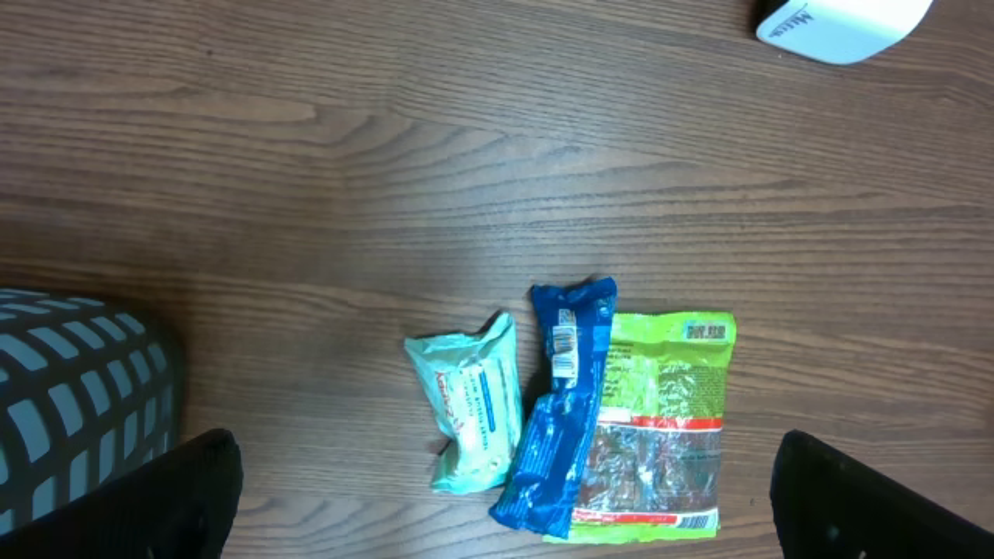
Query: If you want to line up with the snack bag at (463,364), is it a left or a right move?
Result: Left, I think.
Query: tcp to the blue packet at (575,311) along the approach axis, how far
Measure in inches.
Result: 9.3 in from the fingertips.
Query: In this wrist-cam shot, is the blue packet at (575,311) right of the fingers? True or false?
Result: true
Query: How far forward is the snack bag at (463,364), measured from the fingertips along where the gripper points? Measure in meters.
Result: 0.211 m forward.
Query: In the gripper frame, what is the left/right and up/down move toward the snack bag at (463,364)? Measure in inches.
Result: The sideways and vertical offset from the gripper's axis to the snack bag at (463,364) is 0.9 in left and 5.0 in down.
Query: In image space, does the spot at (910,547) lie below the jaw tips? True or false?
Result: True.
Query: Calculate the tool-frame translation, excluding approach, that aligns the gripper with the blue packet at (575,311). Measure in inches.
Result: The alignment correction needed for the blue packet at (575,311) in the gripper's own frame is 2.1 in right and 4.0 in down.
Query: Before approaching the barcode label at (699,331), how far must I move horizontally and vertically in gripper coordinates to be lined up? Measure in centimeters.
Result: It's 15.6 cm right and 13.5 cm down in the gripper's frame.
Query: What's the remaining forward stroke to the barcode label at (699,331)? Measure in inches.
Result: About 10.4 in along the axis.
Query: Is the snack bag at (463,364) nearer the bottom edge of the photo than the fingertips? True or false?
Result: False.
